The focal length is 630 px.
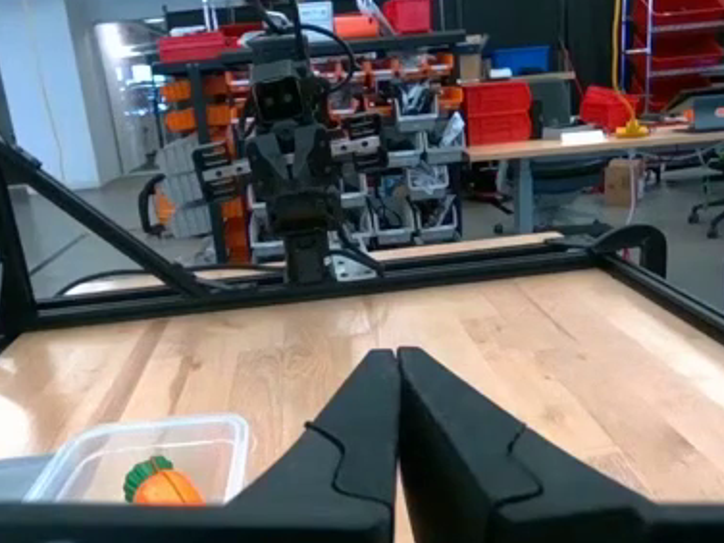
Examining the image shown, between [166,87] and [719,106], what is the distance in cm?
241.1

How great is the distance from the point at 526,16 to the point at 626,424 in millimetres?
4630

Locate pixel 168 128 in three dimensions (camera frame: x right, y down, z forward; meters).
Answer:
(-0.947, -0.699, 2.978)

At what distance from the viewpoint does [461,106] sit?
2.576 metres

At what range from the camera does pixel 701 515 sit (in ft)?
0.116

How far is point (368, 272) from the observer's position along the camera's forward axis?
2.639 feet

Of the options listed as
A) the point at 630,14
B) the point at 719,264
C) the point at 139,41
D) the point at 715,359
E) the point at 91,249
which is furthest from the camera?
the point at 139,41

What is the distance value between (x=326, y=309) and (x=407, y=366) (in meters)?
0.657

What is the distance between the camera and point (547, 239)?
88.8 cm

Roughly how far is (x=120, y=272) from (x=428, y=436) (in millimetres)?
882

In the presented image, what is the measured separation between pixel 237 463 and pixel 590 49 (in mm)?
4832

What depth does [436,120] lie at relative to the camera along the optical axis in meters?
2.405

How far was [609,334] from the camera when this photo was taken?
0.620 meters

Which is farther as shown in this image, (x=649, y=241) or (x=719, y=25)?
(x=719, y=25)

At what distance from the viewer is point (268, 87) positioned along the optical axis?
1.944 ft

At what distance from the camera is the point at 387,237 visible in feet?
8.303

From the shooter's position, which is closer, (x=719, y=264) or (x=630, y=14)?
(x=719, y=264)

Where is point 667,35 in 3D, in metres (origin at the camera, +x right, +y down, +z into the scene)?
(1.972, -1.530, 4.082)

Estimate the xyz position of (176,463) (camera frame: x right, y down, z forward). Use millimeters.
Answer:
(-126, 129, 413)

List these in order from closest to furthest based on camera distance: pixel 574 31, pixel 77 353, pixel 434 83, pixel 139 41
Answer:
pixel 77 353 < pixel 434 83 < pixel 574 31 < pixel 139 41

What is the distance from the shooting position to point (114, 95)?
17.401ft

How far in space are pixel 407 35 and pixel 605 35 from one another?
8.741 feet

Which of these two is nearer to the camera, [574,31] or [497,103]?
[497,103]
